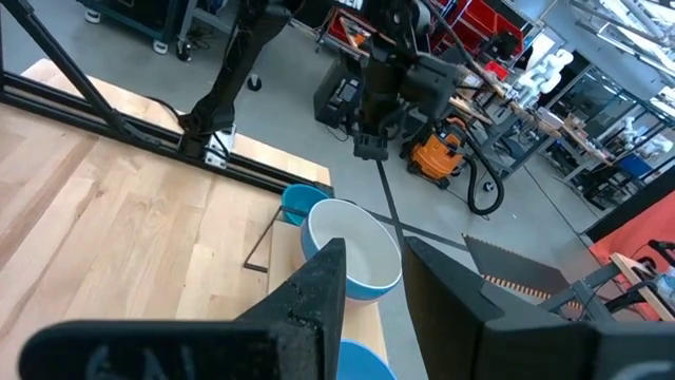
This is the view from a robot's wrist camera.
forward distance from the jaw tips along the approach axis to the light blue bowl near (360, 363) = 8.3 inches
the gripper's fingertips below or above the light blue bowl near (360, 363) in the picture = above
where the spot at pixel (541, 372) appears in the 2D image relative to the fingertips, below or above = below
